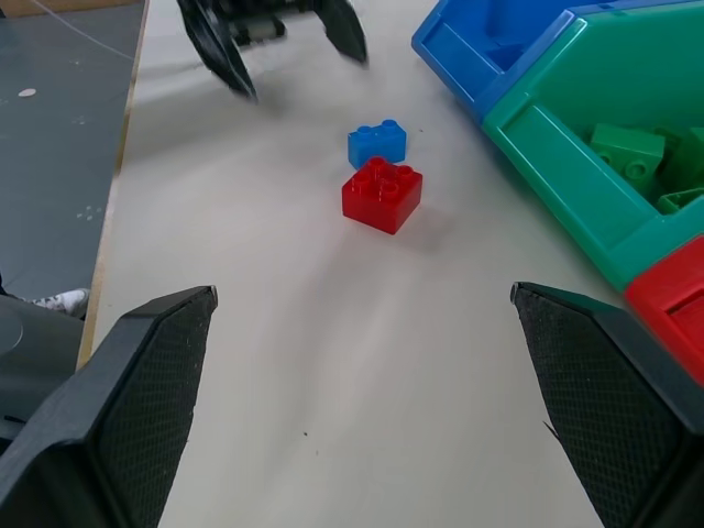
How far would I have to move to get from the red block at [383, 196] to the blue block at [376, 143] in a straight line? Answer in a sentence. -> From the red block at [383, 196] to the blue block at [376, 143] it is 4.8 cm.
Assess if the blue block at [376, 143] is at a larger distance from the camera than the red block at [383, 196]. Return a boolean. -> true
Camera distance of the point at [567, 153]? Answer in a sentence. -> The camera is separated from the point at [567, 153] by 19.4 cm.
Distance of the point at [381, 462] from the lens? Answer in a sentence. -> The camera is separated from the point at [381, 462] by 15.5 cm.
Next: depth of the point at [475, 209] minus depth of the point at [612, 244]. Answer in a sentence. -> The depth gap between the point at [612, 244] and the farther point at [475, 209] is 7.0 cm.
Nearer to camera: the point at [162, 462], or the point at [102, 289]? Answer in a sentence. -> The nearer to the camera, of the point at [162, 462] and the point at [102, 289], is the point at [162, 462].
Estimate the distance between the camera and the point at [304, 355]. Answer in a sentence. -> The estimated depth of the point at [304, 355] from the camera is 18.5 cm.
